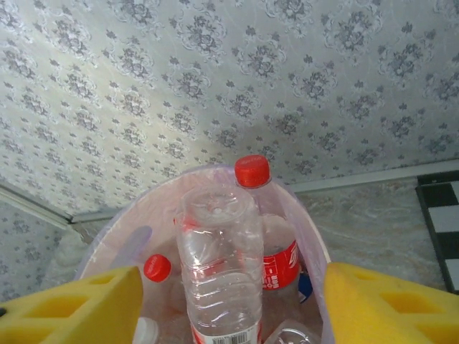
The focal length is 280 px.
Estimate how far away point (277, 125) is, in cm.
48.1
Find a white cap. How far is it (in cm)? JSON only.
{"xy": [147, 330], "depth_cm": 27.3}
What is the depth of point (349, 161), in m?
0.542
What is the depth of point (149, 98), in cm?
45.8
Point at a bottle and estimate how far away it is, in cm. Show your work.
Position in the image: (217, 218)
Endpoints: (181, 269), (262, 261)
Size in pixels = √((262 - 181)² + (269 - 261)²) = 81 px
Physical size ≈ 6.2 cm
Distance from the camera = focal length · physical size / size in pixels = 280 · 6.2 / 81 = 21.4 cm
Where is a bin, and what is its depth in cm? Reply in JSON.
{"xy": [152, 211], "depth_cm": 33.4}
